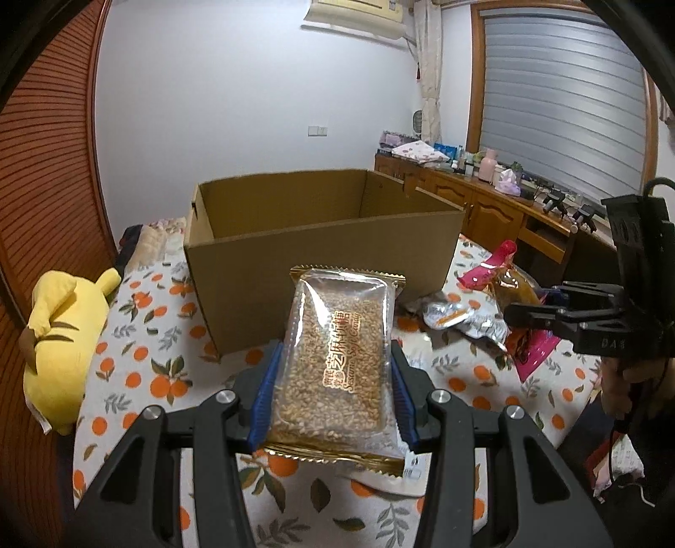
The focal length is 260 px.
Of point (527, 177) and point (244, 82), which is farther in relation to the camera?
point (244, 82)

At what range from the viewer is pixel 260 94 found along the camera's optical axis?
5.115 feet

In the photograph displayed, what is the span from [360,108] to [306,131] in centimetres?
54.8

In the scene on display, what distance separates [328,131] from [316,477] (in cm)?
230.0

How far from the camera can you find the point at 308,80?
162.9 cm

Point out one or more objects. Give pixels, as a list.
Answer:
- yellow plush toy [63,337]

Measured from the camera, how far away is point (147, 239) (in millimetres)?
818

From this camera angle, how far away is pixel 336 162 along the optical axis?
84.90 inches

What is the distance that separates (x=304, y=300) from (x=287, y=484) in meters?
0.138

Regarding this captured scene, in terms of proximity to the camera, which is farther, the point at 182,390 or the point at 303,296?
the point at 182,390

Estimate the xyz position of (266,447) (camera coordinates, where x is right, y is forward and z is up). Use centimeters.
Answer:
(-2.7, 8.4, -6.6)

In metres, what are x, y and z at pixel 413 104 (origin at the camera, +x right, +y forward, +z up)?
(0.776, 2.064, 1.742)

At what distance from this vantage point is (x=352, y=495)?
0.448 feet

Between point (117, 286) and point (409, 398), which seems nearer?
point (409, 398)

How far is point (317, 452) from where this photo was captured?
8.1 centimetres

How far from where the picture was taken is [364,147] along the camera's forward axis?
2.172m

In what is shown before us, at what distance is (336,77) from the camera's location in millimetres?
1692

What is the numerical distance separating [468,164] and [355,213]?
5.498 feet
